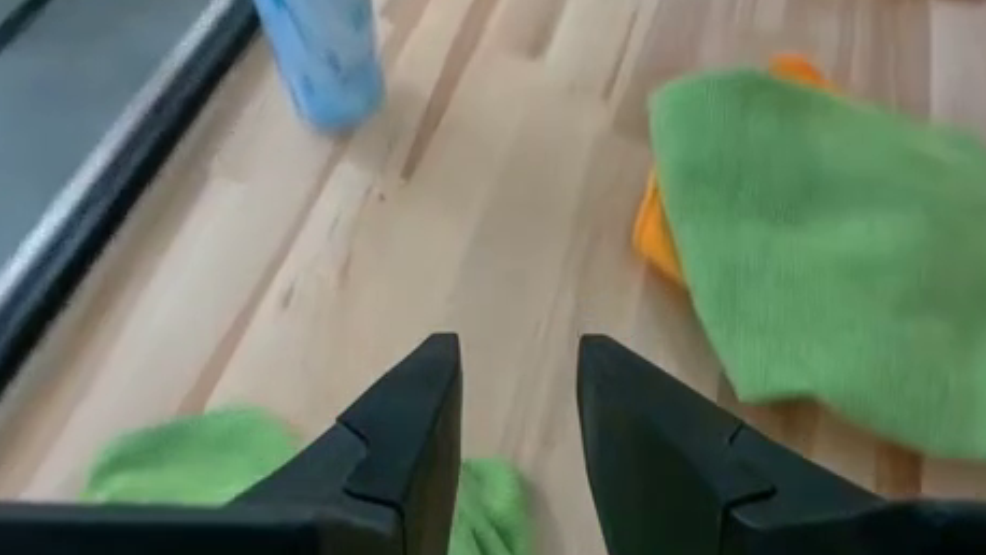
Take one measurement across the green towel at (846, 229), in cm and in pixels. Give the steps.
Physical size ≈ 17.0 cm
Endpoints: (783, 83), (943, 454)
Size in pixels = sqrt((943 - 783)^2 + (454 - 83)^2) = 404 px
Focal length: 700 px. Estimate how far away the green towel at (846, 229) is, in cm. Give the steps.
Depth = focal length * physical size / size in pixels = 700 * 17.0 / 404 = 29.5 cm
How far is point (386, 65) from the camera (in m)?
0.437
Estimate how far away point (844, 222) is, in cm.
30.3
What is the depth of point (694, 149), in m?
0.317
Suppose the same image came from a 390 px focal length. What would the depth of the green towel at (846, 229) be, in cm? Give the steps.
Depth = focal length * physical size / size in pixels = 390 * 17.0 / 404 = 16.4 cm
